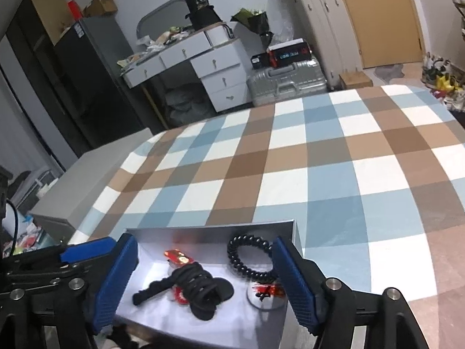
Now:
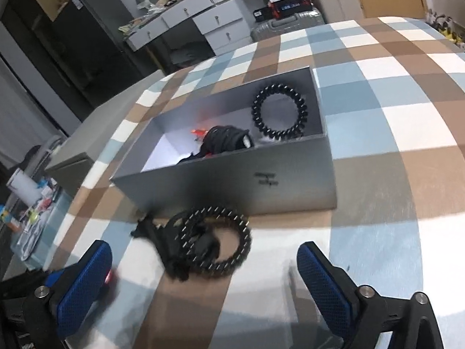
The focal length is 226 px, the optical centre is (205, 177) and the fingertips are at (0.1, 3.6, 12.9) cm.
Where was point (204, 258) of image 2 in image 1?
out of view
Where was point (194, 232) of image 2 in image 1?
out of view
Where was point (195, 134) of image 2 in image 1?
[168, 258]
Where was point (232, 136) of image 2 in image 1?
[199, 288]
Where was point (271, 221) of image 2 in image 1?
out of view
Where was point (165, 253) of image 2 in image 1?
out of view
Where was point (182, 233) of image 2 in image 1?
out of view
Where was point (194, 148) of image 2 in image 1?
[166, 269]
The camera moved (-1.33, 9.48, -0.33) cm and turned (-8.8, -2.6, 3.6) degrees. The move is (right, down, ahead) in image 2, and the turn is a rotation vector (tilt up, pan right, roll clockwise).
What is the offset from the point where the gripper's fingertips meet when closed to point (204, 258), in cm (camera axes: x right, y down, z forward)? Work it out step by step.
In image 1: out of view, so can't triangulate
Depth ≈ 13.9 cm
Right of the camera ≈ -0.1 cm
Down from the camera ≈ 5.2 cm
From the fingertips = (right, down, depth) - fingertips = (-0.1, 5.2, 13.9) - (0.1, 3.6, 12.9) = (-0.2, 1.6, 1.0) cm
If I closed now, would that point be between the fingertips? maybe
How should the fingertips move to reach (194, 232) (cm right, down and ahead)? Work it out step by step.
In image 1: out of view, so can't triangulate
Depth ≈ 15.4 cm
Right of the camera = (x - centre x) · depth / focal length = (194 - 205) · 15.4 / 226 = -0.7 cm
Down from the camera = (y - centre y) · depth / focal length = (232 - 177) · 15.4 / 226 = 3.7 cm
From the fingertips = (right, down, depth) - fingertips = (-0.7, 3.7, 15.4) - (0.1, 3.6, 12.9) = (-0.8, 0.1, 2.5) cm
If I closed now, would that point be between the fingertips? no
